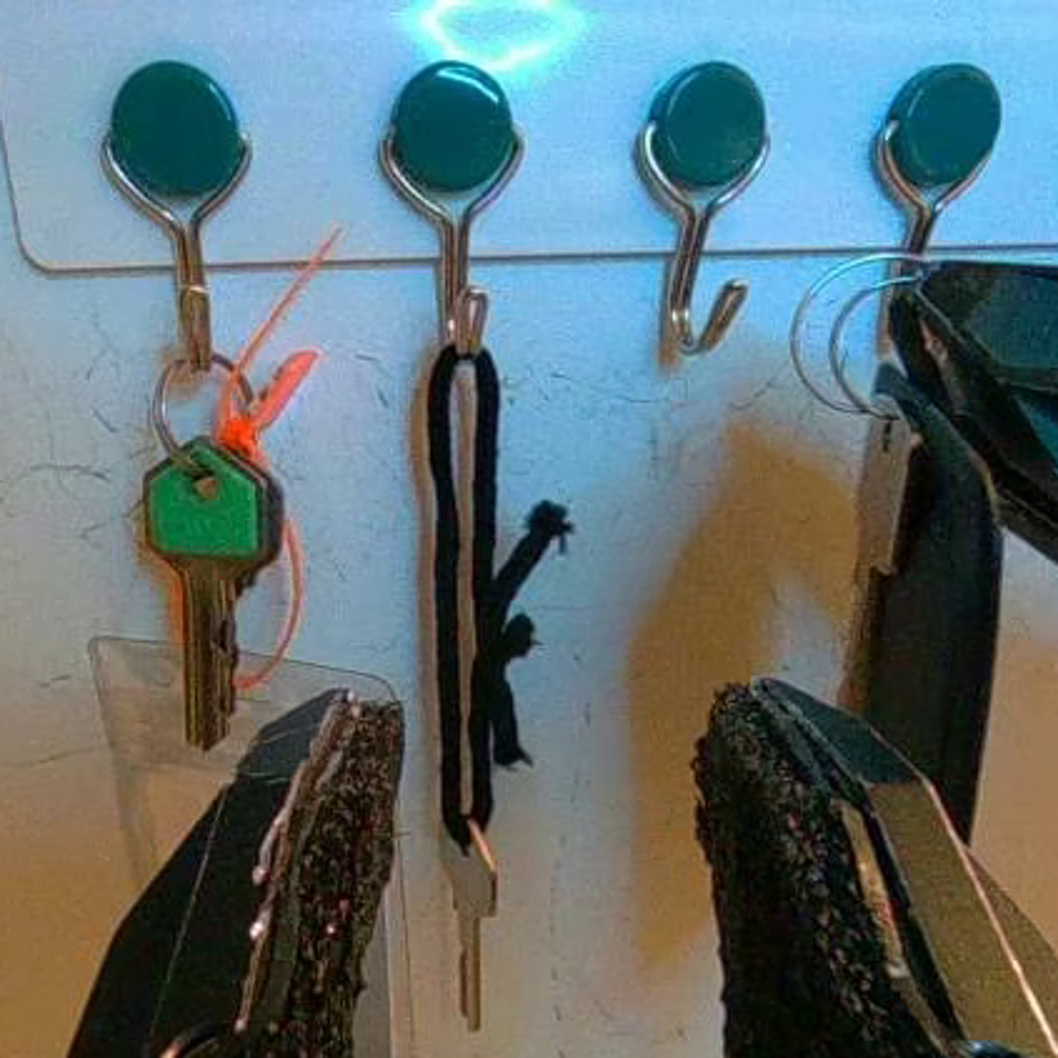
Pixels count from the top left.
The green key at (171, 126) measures 1.4 centimetres across.
